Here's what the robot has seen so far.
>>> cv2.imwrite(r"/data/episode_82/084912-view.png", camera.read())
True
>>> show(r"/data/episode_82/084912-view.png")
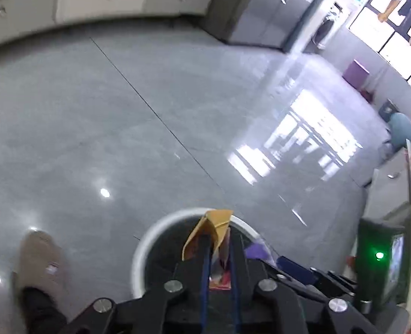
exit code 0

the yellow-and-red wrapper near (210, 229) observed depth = 0.12 m
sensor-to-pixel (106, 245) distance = 0.55 m
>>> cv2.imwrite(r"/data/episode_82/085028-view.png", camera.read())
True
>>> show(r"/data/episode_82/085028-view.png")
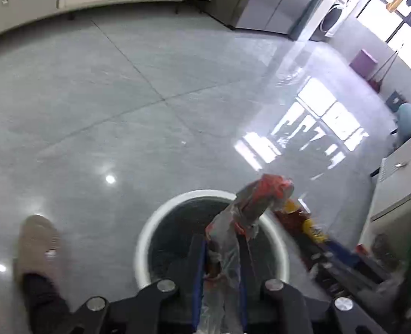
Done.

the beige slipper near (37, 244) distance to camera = 0.40 m
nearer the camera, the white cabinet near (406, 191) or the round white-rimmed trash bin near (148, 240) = the round white-rimmed trash bin
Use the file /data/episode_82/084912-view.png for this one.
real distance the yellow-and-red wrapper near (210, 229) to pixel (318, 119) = 1.61 m
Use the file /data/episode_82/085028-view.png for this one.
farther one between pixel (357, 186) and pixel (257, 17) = pixel (257, 17)
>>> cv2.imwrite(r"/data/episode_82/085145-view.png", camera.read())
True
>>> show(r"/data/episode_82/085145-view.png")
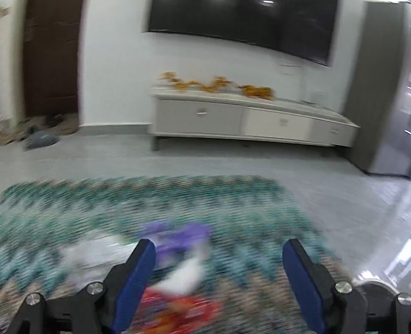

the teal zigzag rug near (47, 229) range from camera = 0.29 m
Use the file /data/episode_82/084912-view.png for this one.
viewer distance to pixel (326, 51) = 2.98 m
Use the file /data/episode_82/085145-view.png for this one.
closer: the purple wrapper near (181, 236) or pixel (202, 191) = the purple wrapper near (181, 236)
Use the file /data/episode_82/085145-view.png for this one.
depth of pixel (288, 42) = 1.59 m
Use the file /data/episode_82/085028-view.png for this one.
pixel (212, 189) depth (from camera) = 0.73 m
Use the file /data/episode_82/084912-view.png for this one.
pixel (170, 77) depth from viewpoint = 1.12 m
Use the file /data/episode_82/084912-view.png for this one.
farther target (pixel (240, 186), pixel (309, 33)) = pixel (309, 33)
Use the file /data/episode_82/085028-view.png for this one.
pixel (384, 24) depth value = 2.15 m
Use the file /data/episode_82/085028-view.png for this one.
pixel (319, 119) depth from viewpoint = 1.26 m
